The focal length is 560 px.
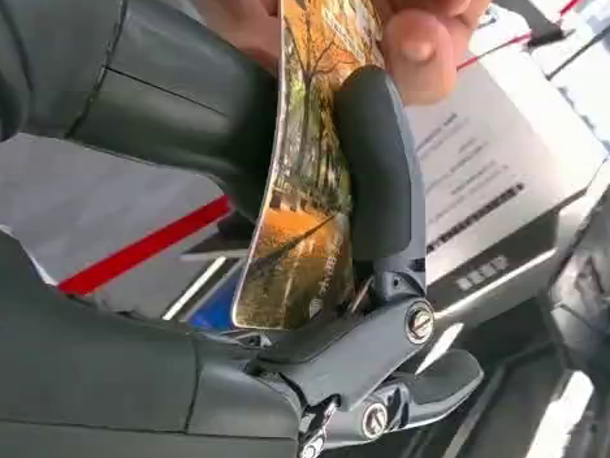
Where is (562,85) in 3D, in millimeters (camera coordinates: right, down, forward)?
(2701, -1513, 5622)

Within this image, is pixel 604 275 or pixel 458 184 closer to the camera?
pixel 604 275

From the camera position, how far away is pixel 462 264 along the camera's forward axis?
6.296 metres

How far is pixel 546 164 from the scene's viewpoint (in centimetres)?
540.4

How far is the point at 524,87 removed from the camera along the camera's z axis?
5541 millimetres

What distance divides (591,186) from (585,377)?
3217mm

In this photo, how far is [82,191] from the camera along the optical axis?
3.286 metres

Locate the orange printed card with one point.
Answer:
(314, 150)

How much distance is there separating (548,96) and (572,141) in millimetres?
533

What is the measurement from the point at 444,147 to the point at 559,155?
3.933ft

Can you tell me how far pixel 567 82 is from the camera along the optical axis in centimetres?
559.4

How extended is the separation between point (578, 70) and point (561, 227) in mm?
1624

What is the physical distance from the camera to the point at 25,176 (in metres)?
2.645

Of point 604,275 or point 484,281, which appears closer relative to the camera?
point 604,275

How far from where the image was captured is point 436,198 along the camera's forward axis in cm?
619.6

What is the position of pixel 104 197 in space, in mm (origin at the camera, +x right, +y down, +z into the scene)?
(-1235, -201, 3642)

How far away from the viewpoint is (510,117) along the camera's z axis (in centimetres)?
546.4
